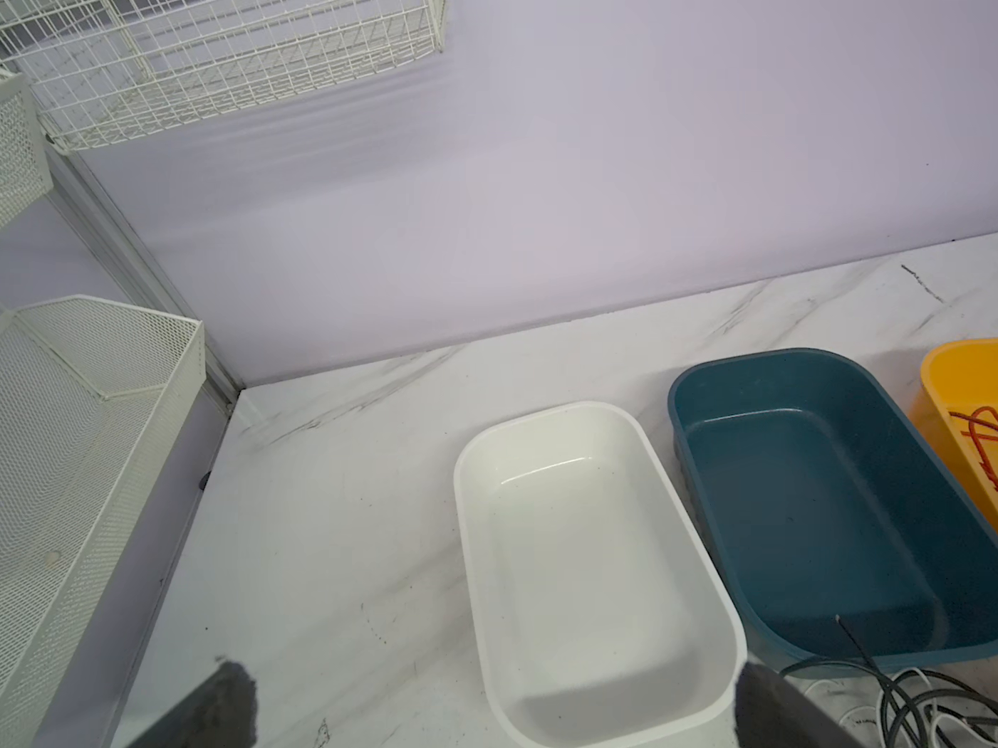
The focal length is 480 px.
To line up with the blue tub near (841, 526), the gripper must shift right.
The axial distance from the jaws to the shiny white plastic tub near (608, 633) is 19.5 cm.
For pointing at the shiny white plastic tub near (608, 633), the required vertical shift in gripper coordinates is down.
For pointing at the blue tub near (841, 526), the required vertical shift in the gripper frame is down.
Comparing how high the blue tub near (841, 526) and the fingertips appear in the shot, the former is higher.
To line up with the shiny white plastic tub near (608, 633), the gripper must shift right.
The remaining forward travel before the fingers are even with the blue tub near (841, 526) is 24.1 cm.
